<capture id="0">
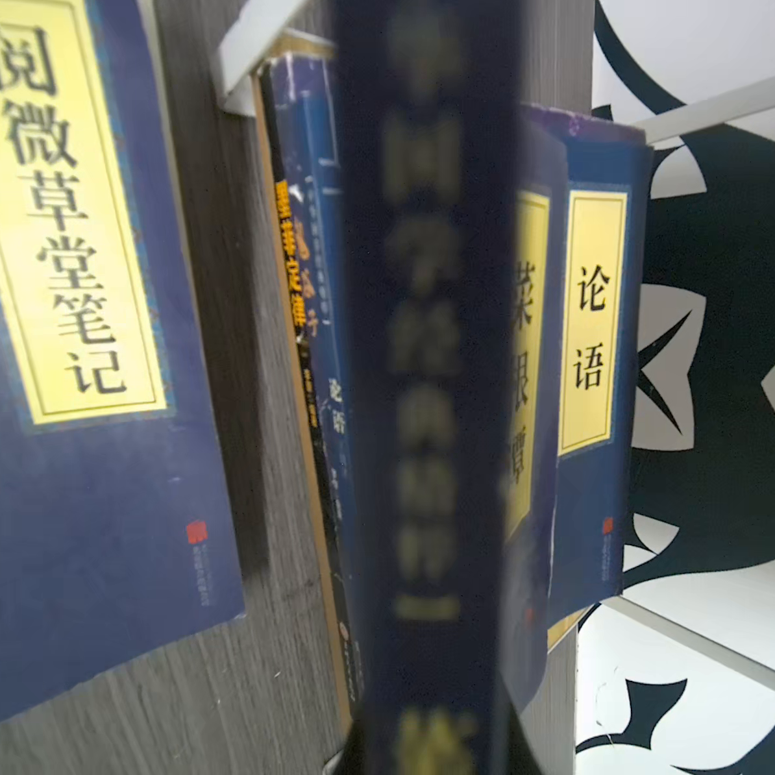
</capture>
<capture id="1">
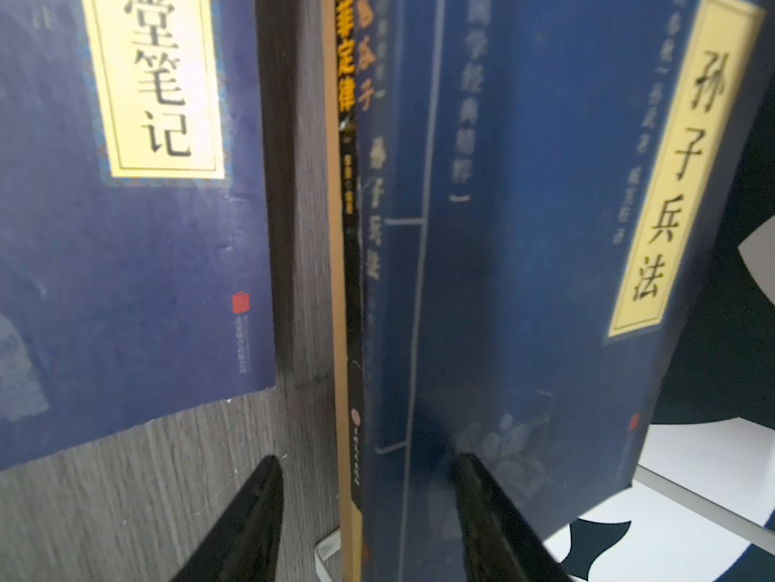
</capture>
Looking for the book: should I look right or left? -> left
